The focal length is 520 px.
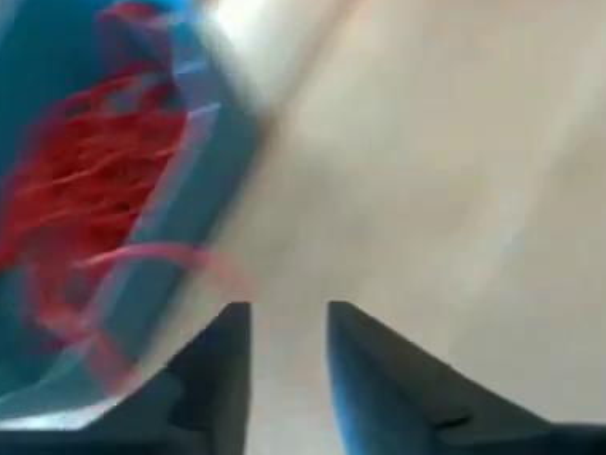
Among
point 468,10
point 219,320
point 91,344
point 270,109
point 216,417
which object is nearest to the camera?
point 216,417

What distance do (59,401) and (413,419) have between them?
13.1cm

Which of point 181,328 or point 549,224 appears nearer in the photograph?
point 549,224

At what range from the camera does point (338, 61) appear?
0.618 feet

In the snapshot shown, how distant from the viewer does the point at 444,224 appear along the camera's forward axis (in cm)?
15.4

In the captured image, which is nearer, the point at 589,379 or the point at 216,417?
the point at 216,417

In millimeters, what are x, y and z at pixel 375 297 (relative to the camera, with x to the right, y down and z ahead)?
(21, 21, 155)

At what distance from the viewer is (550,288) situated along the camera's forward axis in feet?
0.452

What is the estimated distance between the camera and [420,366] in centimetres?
7.7

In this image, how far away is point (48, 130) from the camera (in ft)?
0.657

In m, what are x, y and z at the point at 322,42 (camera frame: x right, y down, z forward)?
(0.007, -0.069, 0.195)

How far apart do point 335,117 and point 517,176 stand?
62 millimetres

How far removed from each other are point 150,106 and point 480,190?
12.6 cm

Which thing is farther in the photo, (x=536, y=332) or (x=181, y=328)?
(x=181, y=328)

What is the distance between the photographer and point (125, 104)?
20.3 centimetres

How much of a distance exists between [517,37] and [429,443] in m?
0.140

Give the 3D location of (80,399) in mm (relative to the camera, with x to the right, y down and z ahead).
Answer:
(-74, 57, 162)

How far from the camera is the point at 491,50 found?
6.52 inches

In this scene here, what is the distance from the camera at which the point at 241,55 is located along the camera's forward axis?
0.210 metres

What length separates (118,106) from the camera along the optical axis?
203mm

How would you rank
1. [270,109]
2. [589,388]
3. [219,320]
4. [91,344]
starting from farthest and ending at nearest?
[270,109], [91,344], [589,388], [219,320]

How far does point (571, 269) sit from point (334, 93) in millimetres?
94

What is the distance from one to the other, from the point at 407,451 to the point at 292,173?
0.125 metres
